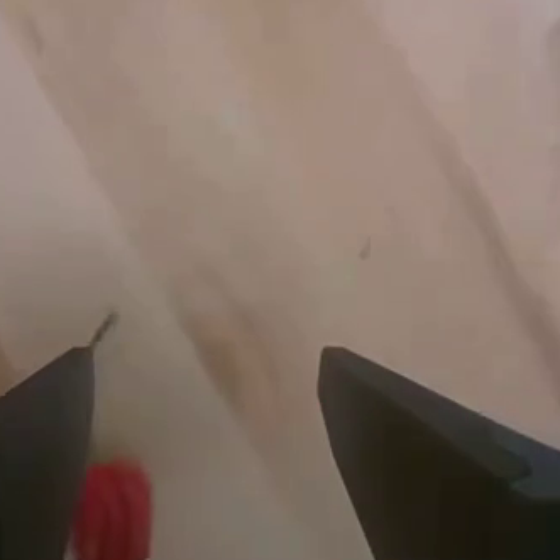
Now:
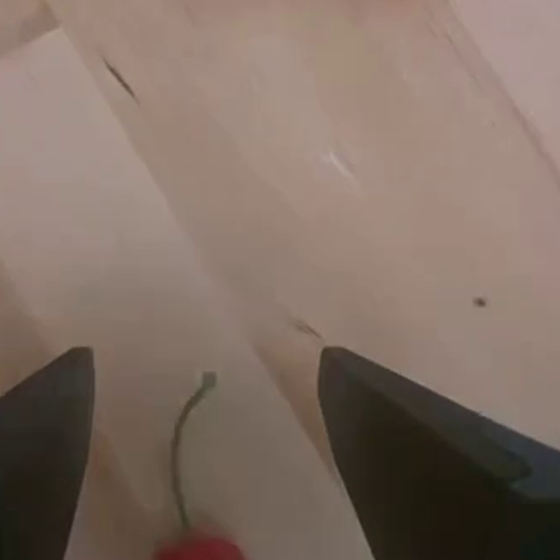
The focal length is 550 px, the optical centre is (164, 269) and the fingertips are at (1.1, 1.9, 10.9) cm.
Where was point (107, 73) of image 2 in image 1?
[27, 33]
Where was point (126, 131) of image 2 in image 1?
[45, 90]
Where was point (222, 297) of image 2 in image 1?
[140, 255]
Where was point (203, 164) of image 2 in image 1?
[122, 128]
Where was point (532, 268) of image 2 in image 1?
[413, 225]
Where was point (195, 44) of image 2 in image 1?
[112, 7]
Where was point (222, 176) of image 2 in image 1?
[140, 140]
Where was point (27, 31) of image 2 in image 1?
out of view
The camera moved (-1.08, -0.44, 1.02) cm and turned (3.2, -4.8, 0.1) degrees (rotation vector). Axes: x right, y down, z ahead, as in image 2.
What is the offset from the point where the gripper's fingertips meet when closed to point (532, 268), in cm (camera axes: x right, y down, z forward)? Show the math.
Same point in image 1: (413, 225)
Lens distortion: small
Without the rotation = (413, 225) rotated by (-3.2, 4.8, -0.1) degrees = (470, 254)
Shift in x = 470 − 532 = -62 px
Pixels from centre = 470 − 164 = 306 px
Depth = (focal length × move right − pixels from centre × move ahead) / shift = (550 × (-1.08) − 306 × 1.02) / (-62) = (-594 − 312.12) / (-62) = -906.12 / (-62) = 14.6 cm
Right of the camera = (x − centre x) × depth / focal length = (532 − 164) × 14.6 / 550 = 9.8 cm
Down from the camera = (y − centre y) × depth / focal length = (268 − 269) × 14.6 / 550 = 0.0 cm
Offset = (right, down, depth) − fingertips = (9.8, 0.0, 14.6) − (1.1, 1.9, 10.9) = (8.7, -1.9, 3.7) cm
If I closed now, would that point be between the fingertips? no
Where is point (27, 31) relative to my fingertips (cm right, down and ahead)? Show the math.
Same point in image 1: out of view, so can't triangulate
Estimated depth ≈ 13.4 cm
Right of the camera = (x − centre x) × depth / focal length = (27 − 164) × 13.4 / 550 = -3.3 cm
Down from the camera = (y − centre y) × depth / focal length = (31 − 269) × 13.4 / 550 = -5.8 cm
Offset = (right, down, depth) − fingertips = (-3.3, -5.8, 13.4) − (1.1, 1.9, 10.9) = (-4.4, -7.7, 2.5) cm
If I closed now, would that point be between the fingertips? no
